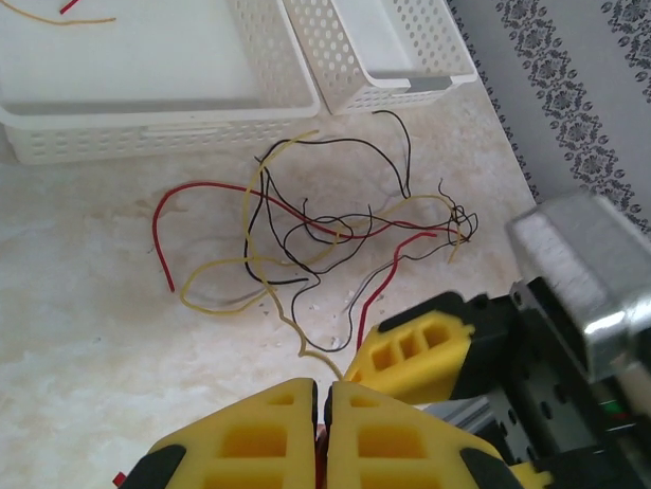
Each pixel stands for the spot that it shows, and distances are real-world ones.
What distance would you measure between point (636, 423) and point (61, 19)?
1.607 ft

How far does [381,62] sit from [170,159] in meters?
0.350

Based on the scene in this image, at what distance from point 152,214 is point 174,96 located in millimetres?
126

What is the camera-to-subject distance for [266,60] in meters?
0.439

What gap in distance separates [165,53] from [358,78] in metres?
0.200

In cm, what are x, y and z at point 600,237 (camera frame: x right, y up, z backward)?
(7.0, 0.2, -10.6)

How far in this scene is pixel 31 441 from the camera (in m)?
0.275

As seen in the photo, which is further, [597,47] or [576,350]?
[597,47]

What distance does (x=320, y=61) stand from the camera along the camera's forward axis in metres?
0.497

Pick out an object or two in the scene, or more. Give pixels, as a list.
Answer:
- cables (337, 235)

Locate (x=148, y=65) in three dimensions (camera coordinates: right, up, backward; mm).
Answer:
(-173, 175, -404)

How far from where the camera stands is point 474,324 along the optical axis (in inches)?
6.50

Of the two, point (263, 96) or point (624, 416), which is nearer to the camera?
point (624, 416)

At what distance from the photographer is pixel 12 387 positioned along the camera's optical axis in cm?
27.9

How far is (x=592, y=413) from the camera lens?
0.440 ft

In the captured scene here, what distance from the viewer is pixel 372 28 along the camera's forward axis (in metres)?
0.605

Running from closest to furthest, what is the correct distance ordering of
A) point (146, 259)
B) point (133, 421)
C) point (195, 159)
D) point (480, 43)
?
point (133, 421)
point (146, 259)
point (195, 159)
point (480, 43)

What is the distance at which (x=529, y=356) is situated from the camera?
0.159 meters
